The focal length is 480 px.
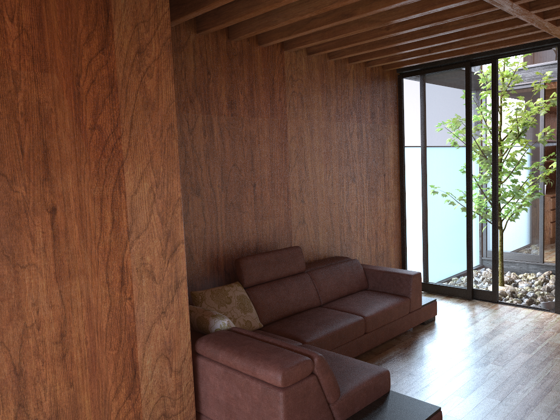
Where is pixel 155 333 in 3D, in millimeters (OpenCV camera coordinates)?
(-597, 544, 2179)

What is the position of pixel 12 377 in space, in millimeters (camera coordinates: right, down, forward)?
(-1003, 599, 1768)

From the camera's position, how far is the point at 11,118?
1.73 metres

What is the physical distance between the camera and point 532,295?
17.0 feet

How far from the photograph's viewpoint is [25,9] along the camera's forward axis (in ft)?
5.75

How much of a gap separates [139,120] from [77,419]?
125 centimetres

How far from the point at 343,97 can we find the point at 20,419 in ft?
11.6

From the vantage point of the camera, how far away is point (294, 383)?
2.03 meters

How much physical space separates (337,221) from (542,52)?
3711 millimetres

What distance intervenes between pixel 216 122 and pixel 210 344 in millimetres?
1682

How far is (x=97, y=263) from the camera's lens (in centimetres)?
198

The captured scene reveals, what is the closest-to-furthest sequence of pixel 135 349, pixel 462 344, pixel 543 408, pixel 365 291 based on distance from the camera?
pixel 135 349
pixel 543 408
pixel 462 344
pixel 365 291

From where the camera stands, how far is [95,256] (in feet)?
6.47

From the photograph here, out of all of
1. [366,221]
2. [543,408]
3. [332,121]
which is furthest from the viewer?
[366,221]

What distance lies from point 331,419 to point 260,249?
5.69 ft

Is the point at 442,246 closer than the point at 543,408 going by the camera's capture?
No

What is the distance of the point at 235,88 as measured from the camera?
3522mm

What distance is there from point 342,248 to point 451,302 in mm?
1227

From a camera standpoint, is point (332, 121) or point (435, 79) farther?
point (435, 79)

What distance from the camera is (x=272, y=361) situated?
2053mm

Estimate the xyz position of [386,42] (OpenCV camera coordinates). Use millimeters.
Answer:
(781, -1352, 3847)

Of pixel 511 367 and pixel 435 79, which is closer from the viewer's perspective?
pixel 511 367

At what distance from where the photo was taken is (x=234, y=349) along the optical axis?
221 cm
